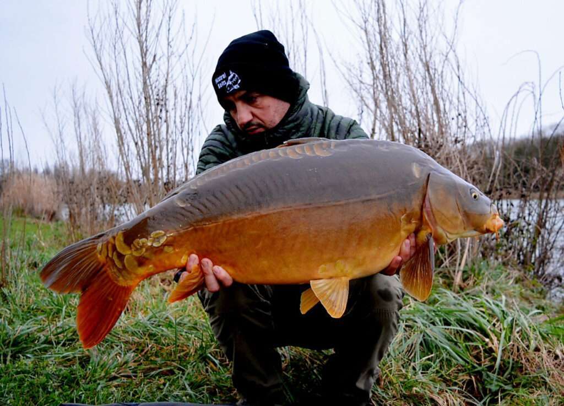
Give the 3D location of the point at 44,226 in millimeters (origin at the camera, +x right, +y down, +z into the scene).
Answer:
(-3510, 351, 7125)

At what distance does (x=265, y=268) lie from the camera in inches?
62.8

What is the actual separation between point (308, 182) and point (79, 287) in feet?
2.70

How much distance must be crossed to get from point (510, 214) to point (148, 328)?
386cm

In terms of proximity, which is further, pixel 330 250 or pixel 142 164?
pixel 142 164

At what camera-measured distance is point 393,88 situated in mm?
4840

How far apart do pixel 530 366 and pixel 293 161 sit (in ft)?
6.06

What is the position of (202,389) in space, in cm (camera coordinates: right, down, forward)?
(-38, 89, 229)

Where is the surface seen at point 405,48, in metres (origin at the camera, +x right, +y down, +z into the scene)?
(1.24, -1.56, 4.86)

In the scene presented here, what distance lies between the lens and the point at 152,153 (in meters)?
4.73

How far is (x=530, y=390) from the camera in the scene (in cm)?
233

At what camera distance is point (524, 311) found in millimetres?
3293

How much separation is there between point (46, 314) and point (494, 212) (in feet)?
8.81

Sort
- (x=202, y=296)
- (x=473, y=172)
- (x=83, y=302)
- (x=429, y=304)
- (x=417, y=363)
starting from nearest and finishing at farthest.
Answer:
(x=83, y=302), (x=202, y=296), (x=417, y=363), (x=429, y=304), (x=473, y=172)

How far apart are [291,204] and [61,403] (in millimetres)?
1250

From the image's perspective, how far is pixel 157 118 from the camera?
4727mm

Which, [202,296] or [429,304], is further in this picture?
[429,304]

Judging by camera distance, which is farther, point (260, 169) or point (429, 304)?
point (429, 304)

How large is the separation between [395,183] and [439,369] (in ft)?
4.58

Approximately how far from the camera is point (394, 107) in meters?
4.75

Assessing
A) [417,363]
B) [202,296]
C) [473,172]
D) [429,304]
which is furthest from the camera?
[473,172]

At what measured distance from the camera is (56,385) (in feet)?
7.21

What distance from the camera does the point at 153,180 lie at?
479 centimetres
